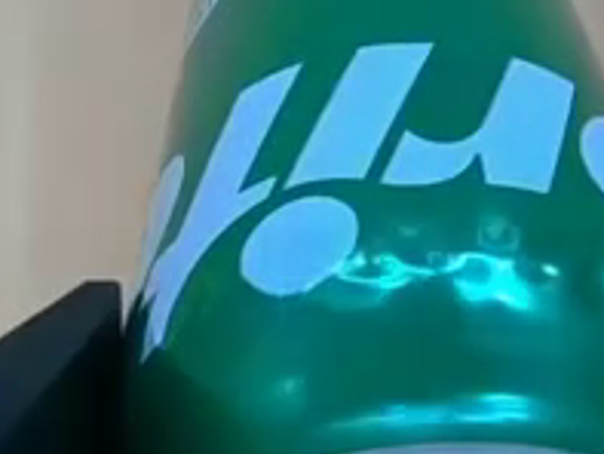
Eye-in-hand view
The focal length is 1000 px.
Input: Can you estimate how far point [167, 302] is from point [590, 296] in centimetres? Tell me briefly.
Output: The real-world distance between point [590, 296] and point [167, 302] is approximately 4 cm.
Input: Would you say point [415, 246] lies more than 10 cm from where the camera is? Answer yes or no.
Output: no
Input: Length of the straight line joining point [114, 16] and point [219, 360] in centimetres? Tell me briefly.
Output: The distance separating point [114, 16] and point [219, 360] is roughly 19 cm.
Input: Point [219, 360] or point [513, 38], which one's closer? Tell me briefly.
Output: Comparing point [513, 38] with point [219, 360], the nearer to the camera is point [219, 360].
Input: Could you tell me how far apart point [415, 246] and point [596, 167] really are in centimetres? Tell me briefly.
Output: The distance from point [415, 246] to point [596, 167] is 2 cm.
Input: Who's farther from the camera here, point [596, 167] or point [114, 16]? Tell me briefly.
Output: Of point [596, 167] and point [114, 16], the camera is farther from point [114, 16].
Input: the depth at point [167, 302] in centimetres? Tell me briefly.
Output: The depth of point [167, 302] is 9 cm.
